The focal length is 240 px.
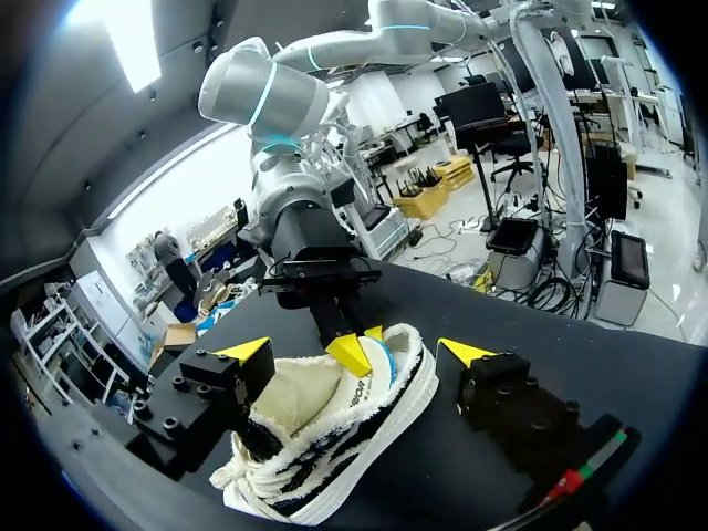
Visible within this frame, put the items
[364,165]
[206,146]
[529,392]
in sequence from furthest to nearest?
[206,146] → [364,165] → [529,392]

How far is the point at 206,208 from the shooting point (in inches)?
149.20

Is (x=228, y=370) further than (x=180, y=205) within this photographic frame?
No

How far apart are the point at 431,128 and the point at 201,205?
5.909 meters

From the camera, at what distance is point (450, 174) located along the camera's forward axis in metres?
2.359

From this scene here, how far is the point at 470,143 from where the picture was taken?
1.254 m

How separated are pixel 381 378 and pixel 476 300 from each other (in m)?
0.149

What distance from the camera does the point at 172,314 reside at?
8.658 ft

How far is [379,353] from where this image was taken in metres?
0.169

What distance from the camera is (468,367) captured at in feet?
0.224

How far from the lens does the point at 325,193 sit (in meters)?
0.273

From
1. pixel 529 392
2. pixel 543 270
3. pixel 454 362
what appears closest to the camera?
pixel 529 392

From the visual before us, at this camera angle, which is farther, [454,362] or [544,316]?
[544,316]

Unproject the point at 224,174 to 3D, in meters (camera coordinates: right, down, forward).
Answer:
(-2.579, -1.667, 3.829)

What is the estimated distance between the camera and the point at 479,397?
59mm

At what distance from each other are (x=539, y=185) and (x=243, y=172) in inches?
185.35

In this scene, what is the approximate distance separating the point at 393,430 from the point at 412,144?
6.319m

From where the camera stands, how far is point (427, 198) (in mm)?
2115

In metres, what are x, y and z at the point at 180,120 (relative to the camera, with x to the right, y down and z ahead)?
(-3.201, -2.551, 2.779)

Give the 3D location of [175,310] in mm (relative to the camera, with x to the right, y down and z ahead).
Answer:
(-3126, 878, 3088)

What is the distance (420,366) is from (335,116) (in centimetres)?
140.1

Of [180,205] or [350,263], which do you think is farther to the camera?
[180,205]

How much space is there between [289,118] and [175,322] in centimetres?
368.5
